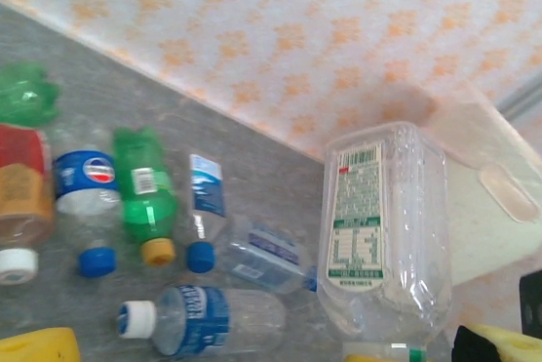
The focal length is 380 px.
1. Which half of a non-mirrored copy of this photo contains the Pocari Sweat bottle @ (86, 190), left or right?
left
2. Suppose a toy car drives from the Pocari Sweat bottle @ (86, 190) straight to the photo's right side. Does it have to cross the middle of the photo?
yes
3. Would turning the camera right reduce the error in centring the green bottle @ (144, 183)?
no
